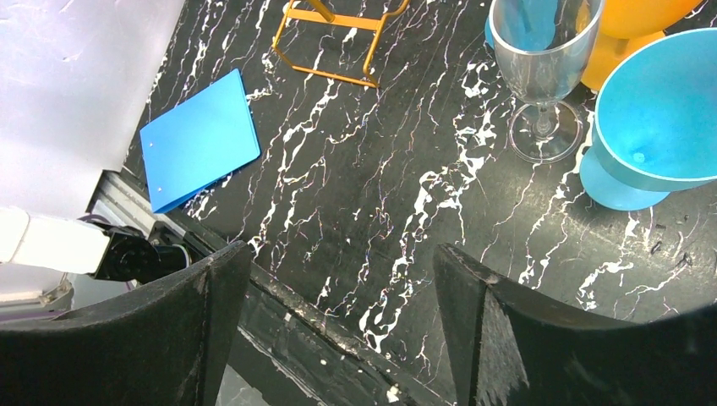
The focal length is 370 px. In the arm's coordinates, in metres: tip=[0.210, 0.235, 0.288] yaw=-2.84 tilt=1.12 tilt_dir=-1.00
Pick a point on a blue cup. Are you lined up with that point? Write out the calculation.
Blue cup: at (650, 156)
Spot straight below the gripper: (472, 263)
Offset right in the image ≈ 0.152 m
Offset up in the image ≈ 0.077 m
Image right, in the arm's axes = (cos(yaw), sin(yaw)) = (cos(-2.84), sin(-2.84)) = (-0.955, -0.297)
Image up, in the arm's axes = (-sin(yaw), cos(yaw)) = (0.297, -0.955)
Move = offset right × image right + offset up × image up = 0.152 × (-0.955, -0.297) + 0.077 × (0.297, -0.955) = (-0.122, -0.119) m
Goal = tip + move = (0.210, 0.235) + (-0.122, -0.119) = (0.088, 0.116) m
Distance to move = √((-0.122)² + (-0.119)²) = 0.170 m
Lined up (within 0.02 m)? 0.170 ≥ 0.02, so no
